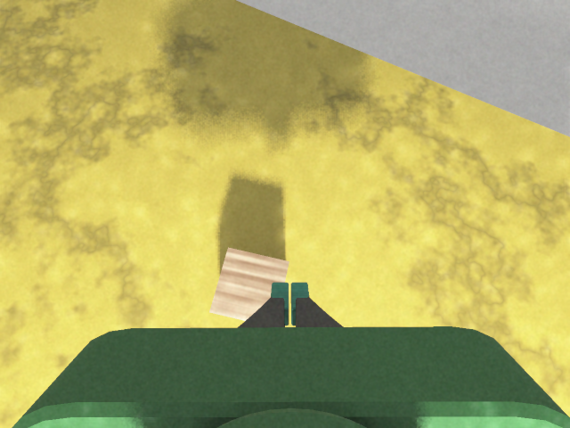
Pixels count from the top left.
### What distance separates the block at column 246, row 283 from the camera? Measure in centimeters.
Roughly 16.9 centimeters.

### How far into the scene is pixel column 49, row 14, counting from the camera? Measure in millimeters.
Roughly 277 millimeters.

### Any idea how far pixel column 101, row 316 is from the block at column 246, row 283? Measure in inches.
Roughly 4.4 inches.

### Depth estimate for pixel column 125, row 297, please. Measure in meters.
Roughly 0.200 meters.

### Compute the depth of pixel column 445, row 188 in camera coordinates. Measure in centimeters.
Roughly 23.7 centimeters.

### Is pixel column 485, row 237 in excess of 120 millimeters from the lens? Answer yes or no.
Yes.

